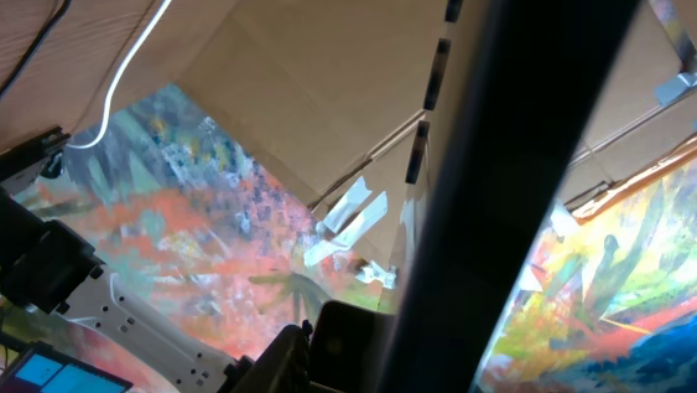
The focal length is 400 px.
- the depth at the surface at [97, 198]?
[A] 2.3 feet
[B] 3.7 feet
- [B]
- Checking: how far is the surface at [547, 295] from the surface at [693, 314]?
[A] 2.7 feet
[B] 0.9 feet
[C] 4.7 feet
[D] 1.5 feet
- [D]
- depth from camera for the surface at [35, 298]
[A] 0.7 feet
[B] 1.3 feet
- [B]
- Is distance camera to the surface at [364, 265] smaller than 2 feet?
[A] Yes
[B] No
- [B]
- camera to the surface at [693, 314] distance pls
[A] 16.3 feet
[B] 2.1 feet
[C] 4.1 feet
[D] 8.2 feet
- [C]
